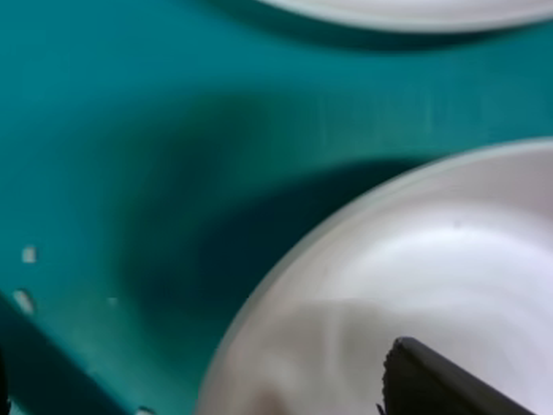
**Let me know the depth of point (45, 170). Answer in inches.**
Depth: 5.1 in.

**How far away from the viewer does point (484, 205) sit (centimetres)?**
It's 12.9 cm away.

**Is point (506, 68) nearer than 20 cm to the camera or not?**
Yes.

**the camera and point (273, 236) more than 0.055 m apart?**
Yes.

